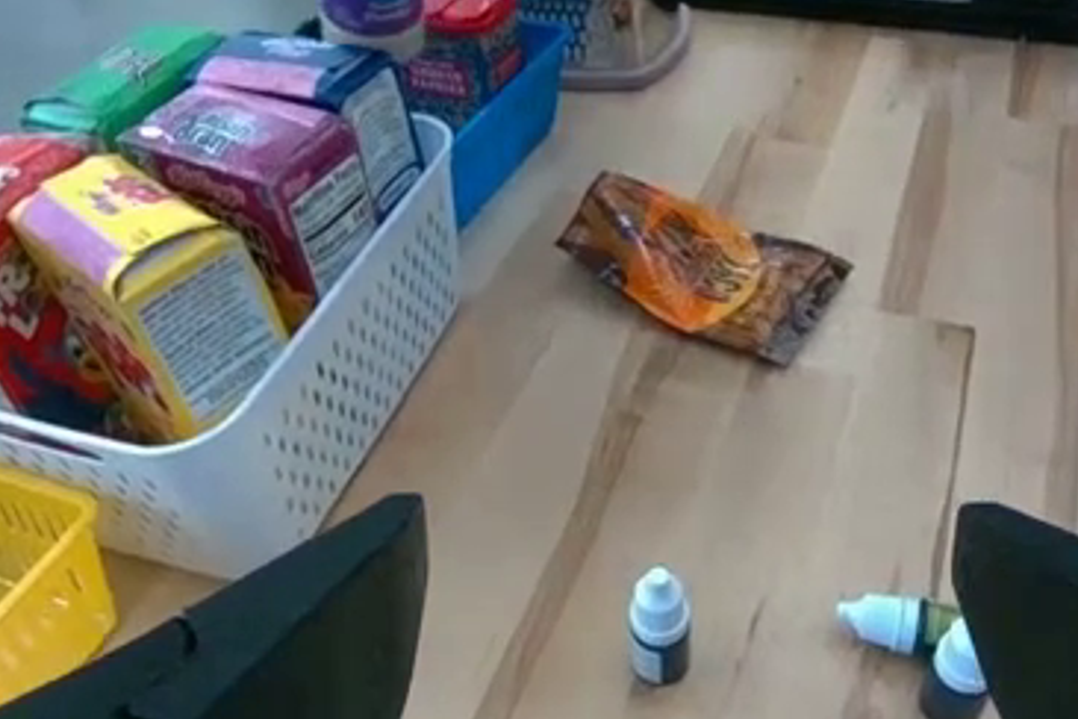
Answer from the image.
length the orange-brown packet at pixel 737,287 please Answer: 11.9 centimetres
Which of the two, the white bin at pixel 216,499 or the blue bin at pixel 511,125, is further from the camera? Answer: the blue bin
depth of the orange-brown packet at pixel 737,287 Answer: 42.9 centimetres
